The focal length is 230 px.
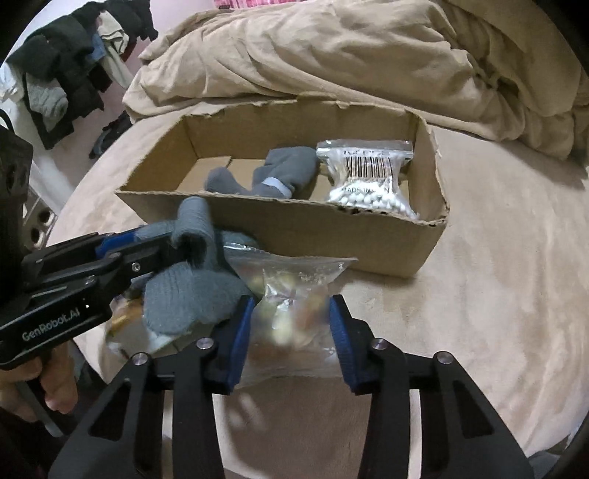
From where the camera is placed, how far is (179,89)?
15.27 inches

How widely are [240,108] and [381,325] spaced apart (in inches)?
8.90

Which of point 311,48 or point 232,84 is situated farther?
point 232,84

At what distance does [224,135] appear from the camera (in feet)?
0.730

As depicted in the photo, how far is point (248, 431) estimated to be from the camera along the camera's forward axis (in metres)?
0.113

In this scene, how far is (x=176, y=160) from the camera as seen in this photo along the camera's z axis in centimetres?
22.3

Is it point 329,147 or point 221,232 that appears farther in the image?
point 329,147

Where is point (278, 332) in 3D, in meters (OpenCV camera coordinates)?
(-0.007, 0.047, 0.111)

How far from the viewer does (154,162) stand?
19.3cm

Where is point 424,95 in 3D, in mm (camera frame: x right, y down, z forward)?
(188, -206, 229)

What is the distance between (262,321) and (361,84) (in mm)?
325

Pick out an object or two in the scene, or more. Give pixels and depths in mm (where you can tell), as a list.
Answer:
- beige bed sheet (496, 294)
- grey sock (284, 173): 172 mm
- clear snack bag (291, 294)
- torn cardboard box (368, 236): 114 mm
- grey knit glove (184, 294): 100 mm

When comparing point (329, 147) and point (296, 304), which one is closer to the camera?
point (296, 304)

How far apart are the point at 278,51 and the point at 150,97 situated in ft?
1.395

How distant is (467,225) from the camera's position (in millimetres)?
160

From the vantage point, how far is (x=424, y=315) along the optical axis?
13.0 cm

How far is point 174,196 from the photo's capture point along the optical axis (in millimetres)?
131

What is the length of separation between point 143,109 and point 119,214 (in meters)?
0.438
